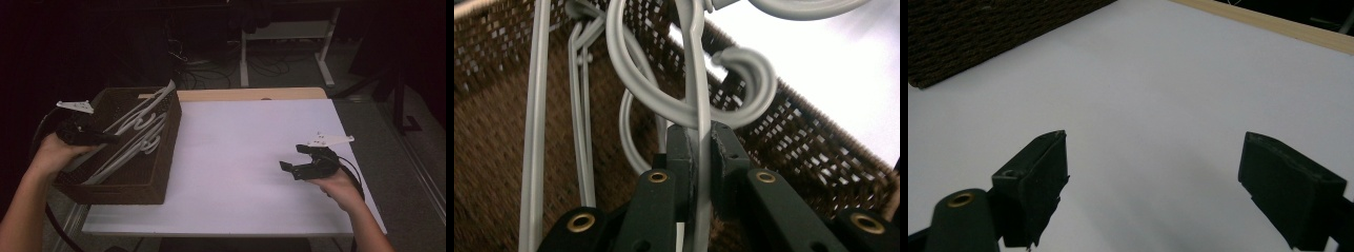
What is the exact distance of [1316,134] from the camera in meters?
0.223

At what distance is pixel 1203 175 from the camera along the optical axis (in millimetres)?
205

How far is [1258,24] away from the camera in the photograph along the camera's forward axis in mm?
402

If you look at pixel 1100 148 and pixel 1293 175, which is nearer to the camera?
pixel 1293 175

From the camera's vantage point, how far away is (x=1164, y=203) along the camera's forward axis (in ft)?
0.625

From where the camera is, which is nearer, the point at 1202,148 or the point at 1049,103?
the point at 1202,148

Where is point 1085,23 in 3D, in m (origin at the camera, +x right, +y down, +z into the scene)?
(-0.082, -0.184, 0.410)

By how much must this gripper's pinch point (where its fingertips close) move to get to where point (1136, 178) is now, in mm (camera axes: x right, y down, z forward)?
(-3, 42, 95)

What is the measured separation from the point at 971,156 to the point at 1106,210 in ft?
0.519

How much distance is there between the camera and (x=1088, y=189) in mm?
205

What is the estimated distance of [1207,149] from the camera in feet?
0.727

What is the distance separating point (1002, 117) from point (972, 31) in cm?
14.8

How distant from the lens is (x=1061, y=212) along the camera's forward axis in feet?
0.632

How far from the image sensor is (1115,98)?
278mm

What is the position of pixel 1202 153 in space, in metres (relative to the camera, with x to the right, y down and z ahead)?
(0.068, 0.027, 0.218)

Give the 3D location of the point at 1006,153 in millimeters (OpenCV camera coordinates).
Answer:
(-130, 28, 238)

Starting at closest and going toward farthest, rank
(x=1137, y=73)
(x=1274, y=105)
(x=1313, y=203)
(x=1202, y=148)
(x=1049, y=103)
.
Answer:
(x=1313, y=203) → (x=1202, y=148) → (x=1274, y=105) → (x=1049, y=103) → (x=1137, y=73)

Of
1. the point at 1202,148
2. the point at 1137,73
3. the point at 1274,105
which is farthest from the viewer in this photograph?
the point at 1137,73

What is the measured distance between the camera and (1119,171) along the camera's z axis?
0.701 ft

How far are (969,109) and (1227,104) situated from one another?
1.025 ft

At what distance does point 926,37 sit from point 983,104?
0.370ft

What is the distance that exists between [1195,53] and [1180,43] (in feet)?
0.111

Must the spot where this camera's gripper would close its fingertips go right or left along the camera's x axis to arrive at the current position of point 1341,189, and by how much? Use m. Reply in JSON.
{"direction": "right", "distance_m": 0.049}

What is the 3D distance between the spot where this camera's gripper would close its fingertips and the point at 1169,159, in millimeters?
112

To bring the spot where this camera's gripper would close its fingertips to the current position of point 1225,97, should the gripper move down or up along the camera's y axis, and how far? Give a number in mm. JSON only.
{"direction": "up", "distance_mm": 40}

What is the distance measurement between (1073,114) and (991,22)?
203 millimetres

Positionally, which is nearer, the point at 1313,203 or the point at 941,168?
the point at 1313,203
